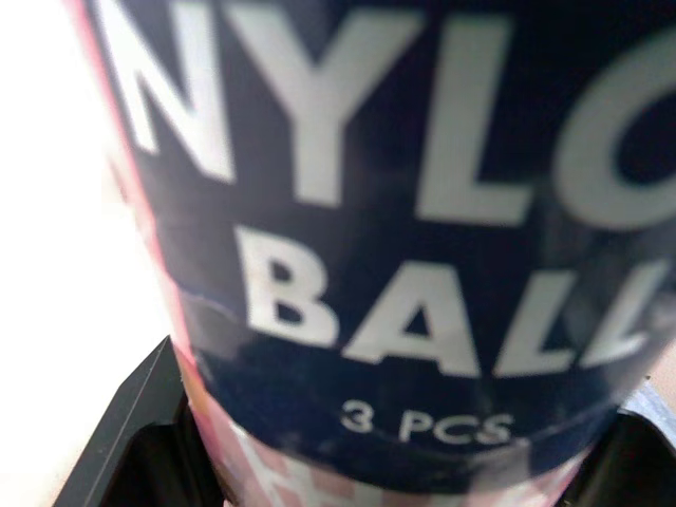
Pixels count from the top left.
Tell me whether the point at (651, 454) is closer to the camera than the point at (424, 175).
No
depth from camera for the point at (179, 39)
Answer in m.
~0.035 m
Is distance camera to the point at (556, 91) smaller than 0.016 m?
No
